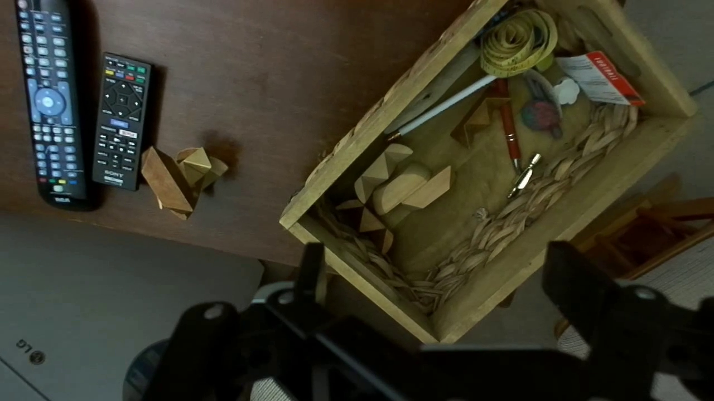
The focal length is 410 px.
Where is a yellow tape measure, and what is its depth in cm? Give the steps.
Location: (519, 44)
Opposite edges: (502, 20), (532, 67)
Apparent size = √((532 - 502)² + (67 - 20)²) = 56 px
True size ≈ 4.9 cm
Distance = focal length × true size / apparent size = 410 × 4.9 / 56 = 35.9 cm
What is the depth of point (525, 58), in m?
0.368
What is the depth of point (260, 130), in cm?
43.0
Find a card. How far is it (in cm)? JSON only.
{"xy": [599, 78], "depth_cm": 36.4}
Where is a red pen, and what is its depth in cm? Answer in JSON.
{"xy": [509, 125], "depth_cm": 42.3}
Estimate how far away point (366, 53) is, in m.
0.411
